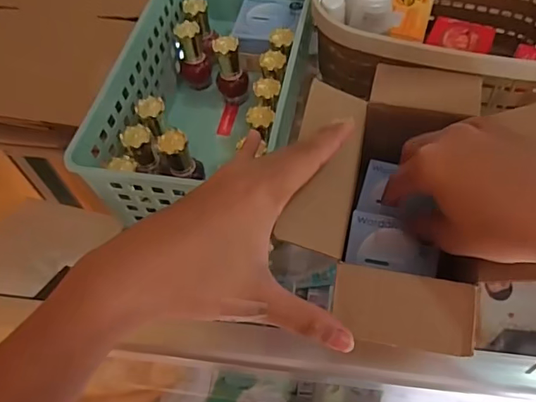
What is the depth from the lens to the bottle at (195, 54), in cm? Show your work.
Opposite edges: (187, 19), (197, 90)
True size across the view ~ 6.6 cm
Size in the image = sqrt((197 - 187)**2 + (90 - 19)**2) = 72 px
Focal length ~ 470 px
Depth = focal length * true size / size in the image = 470 * 6.6 / 72 = 43.1 cm
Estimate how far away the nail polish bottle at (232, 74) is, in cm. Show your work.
Opposite edges: (226, 35), (235, 104)
True size across the view ~ 6.3 cm
Size in the image = sqrt((235 - 226)**2 + (104 - 35)**2) = 70 px
Depth = focal length * true size / size in the image = 470 * 6.3 / 70 = 42.3 cm
